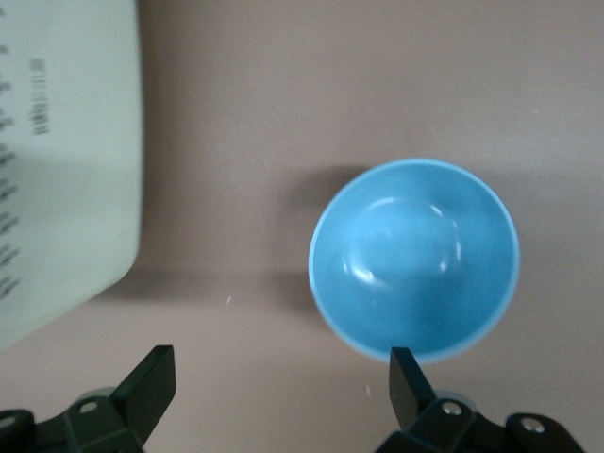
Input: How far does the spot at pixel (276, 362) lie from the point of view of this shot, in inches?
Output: About 11.8 in.
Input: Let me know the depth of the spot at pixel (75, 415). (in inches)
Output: About 4.0 in.
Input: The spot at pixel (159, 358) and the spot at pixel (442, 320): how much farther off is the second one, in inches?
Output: About 4.8 in.
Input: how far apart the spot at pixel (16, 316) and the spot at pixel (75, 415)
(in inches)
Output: About 3.2 in.
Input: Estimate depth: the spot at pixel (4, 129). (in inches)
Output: About 5.4 in.
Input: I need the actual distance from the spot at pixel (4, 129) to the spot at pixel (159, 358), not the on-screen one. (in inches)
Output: About 4.1 in.
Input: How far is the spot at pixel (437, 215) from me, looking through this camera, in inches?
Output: About 10.5 in.
